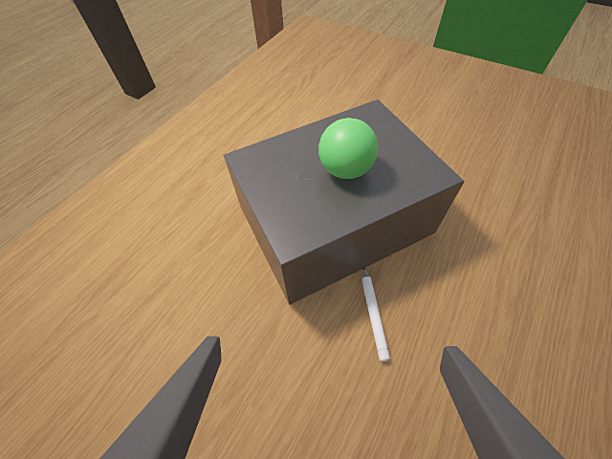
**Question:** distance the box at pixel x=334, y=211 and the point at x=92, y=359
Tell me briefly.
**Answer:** 29.2 cm or so.

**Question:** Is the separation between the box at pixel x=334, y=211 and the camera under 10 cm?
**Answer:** nope

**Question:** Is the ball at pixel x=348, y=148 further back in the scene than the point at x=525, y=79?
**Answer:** nope

